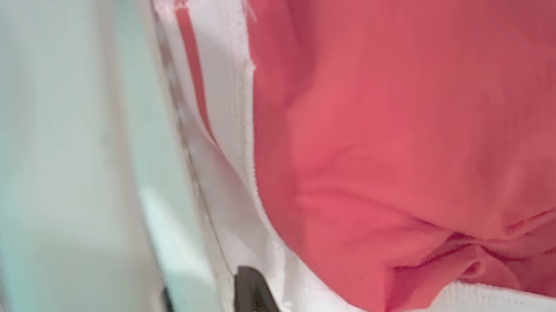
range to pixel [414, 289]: 16.6 cm.
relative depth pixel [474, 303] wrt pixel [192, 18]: 6.4 cm.
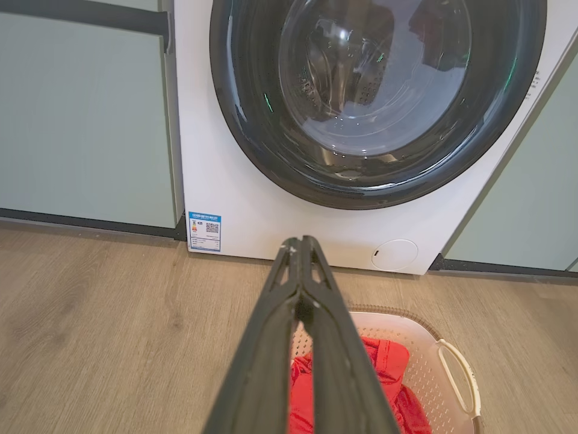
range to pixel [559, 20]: 39.5 cm.
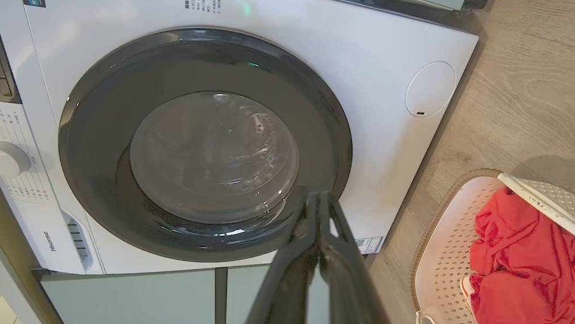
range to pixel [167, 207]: 59.4 cm.
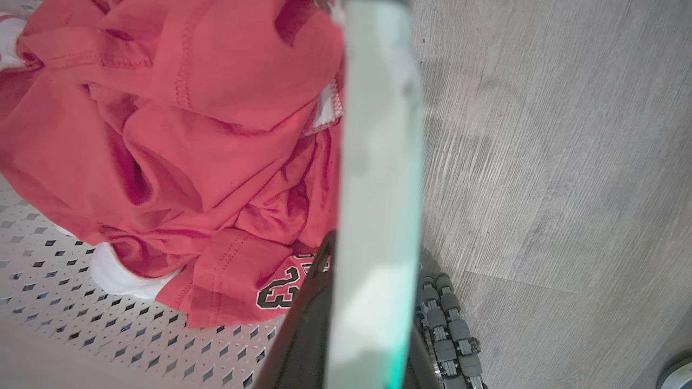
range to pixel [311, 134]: 14.6 cm.
